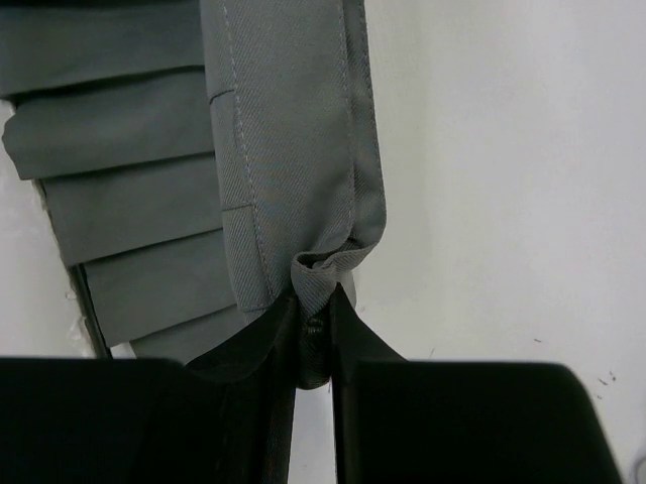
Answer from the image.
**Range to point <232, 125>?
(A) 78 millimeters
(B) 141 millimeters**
B

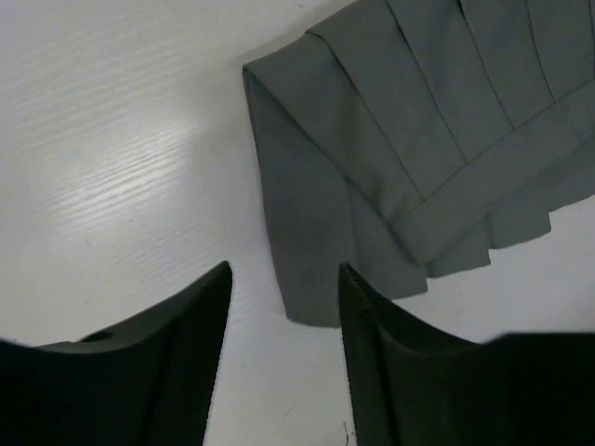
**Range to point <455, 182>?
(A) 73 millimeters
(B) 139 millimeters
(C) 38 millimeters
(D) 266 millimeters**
D

